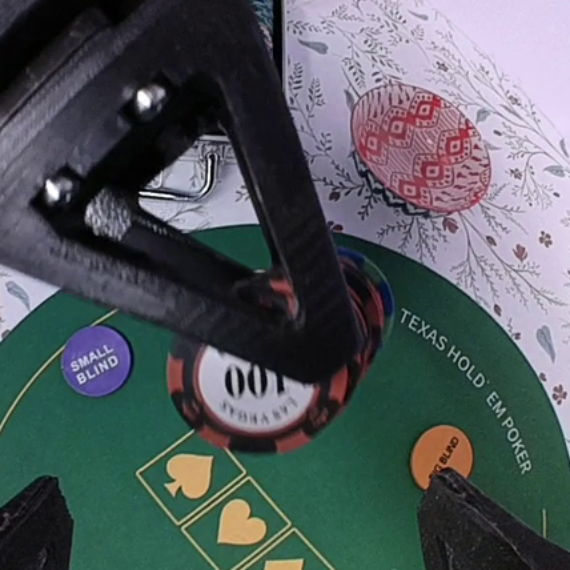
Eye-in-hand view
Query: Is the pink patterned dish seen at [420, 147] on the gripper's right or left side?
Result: From what I can see, right.
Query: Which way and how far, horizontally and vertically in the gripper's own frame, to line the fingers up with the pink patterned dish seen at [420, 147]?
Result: Move 15.3 centimetres to the right and 3.1 centimetres up.
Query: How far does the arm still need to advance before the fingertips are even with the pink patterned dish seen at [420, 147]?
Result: Approx. 30.3 centimetres.
